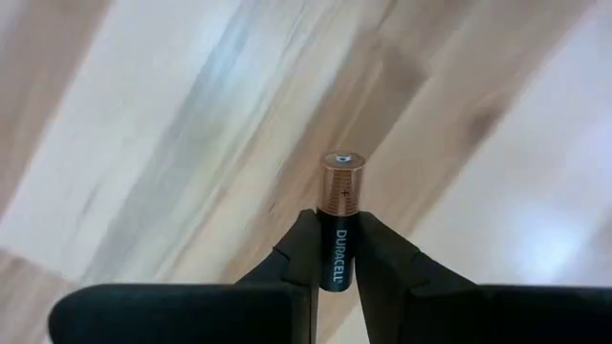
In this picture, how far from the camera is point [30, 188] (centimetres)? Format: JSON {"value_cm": 13.9}
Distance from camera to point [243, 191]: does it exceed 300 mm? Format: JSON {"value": false}
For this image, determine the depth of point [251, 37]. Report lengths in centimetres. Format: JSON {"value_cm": 12.9}
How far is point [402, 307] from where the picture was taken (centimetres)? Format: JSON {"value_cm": 6.3}
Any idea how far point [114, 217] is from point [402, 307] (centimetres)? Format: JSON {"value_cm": 13.9}
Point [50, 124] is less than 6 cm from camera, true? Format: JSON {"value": false}
